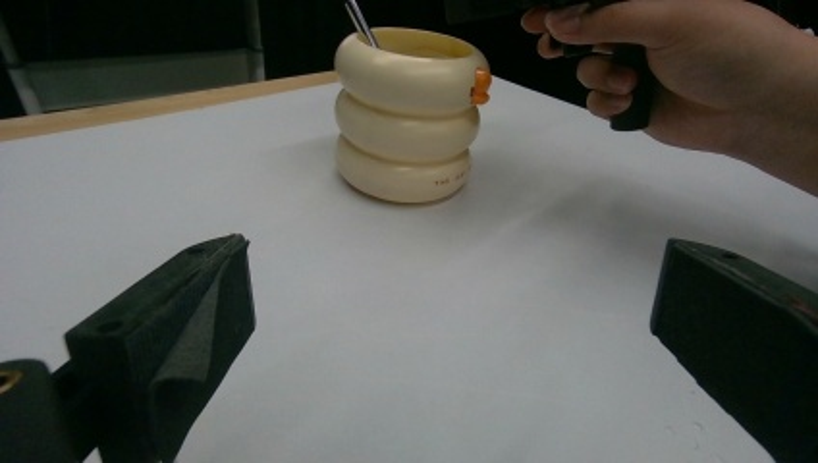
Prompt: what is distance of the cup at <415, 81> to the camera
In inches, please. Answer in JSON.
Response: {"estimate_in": 9.5}

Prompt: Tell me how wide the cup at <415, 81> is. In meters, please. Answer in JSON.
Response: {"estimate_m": 0.093}

